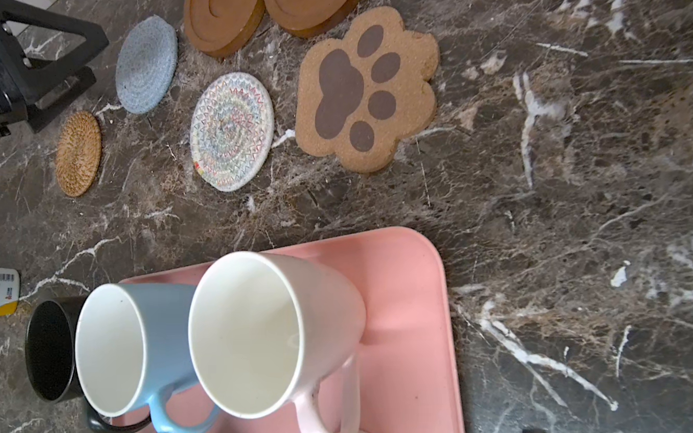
Input: Give the depth of pixel (511, 145) relative to the camera. Measure in mm. Answer in a sentence.
Output: Seen from the camera, pixel (511, 145) lies at a depth of 231mm.
Input: Now determine: pixel (103, 352) or pixel (633, 407), which is farther from the camera? Answer in a sentence.
Output: Out of pixel (103, 352) and pixel (633, 407), the one further from the camera is pixel (103, 352).
Input: What's the z-distance of pixel (18, 170) from the camera? Measure in mm. Answer in a sentence.
Output: Pixel (18, 170) lies at roughly 572mm from the camera.
Input: hey which is further back, pixel (465, 191) or pixel (571, 272)
Answer in a sentence.
Output: Given pixel (465, 191) and pixel (571, 272), the farther one from the lens is pixel (465, 191).
Input: Find out if pixel (667, 342) is farther than 300mm from the camera
Reply YES or NO.
Output: NO.
Input: Now find how far pixel (103, 352) is from pixel (465, 191). Measure in mm. Answer in a sentence.
Output: The actual distance between pixel (465, 191) and pixel (103, 352) is close to 283mm.
Input: Please estimate how far pixel (18, 170) lies from pixel (511, 145). Measure in mm. Answer in a sentence.
Output: The distance of pixel (18, 170) from pixel (511, 145) is about 715mm.
